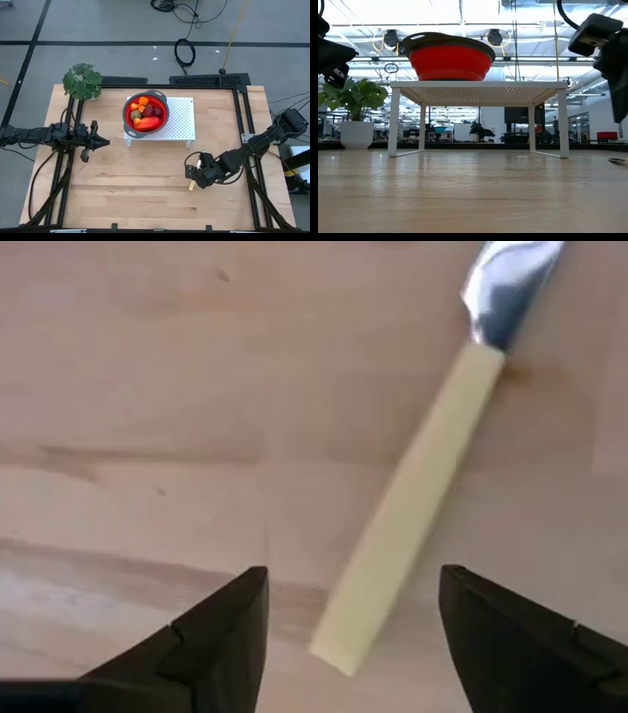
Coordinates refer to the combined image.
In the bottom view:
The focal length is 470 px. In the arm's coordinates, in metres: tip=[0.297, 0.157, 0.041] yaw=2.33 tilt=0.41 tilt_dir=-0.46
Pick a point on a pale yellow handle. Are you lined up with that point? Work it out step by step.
Pale yellow handle: at (409, 538)
Going straight down, the gripper lands at: (385, 525)
Gap right in the image ≈ 0.008 m
Gap up in the image ≈ -0.001 m
Image right, in the arm's axes = (cos(yaw), sin(yaw)) = (cos(2.33), sin(2.33)) = (-0.688, 0.725)
Image up, in the arm's axes = (-sin(yaw), cos(yaw)) = (-0.725, -0.688)
Move = gap right × image right + gap up × image up = 0.008 × (-0.688, 0.725) + (-0.001) × (-0.725, -0.688) = (-0.005, 0.006) m
New position = tip + move = (0.297, 0.157) + (-0.005, 0.006) = (0.292, 0.163) m
Length of the move = √((-0.005)² + 0.006²) = 0.008 m
Lined up (within 0.02 m)? 0.008 < 0.02, so yes
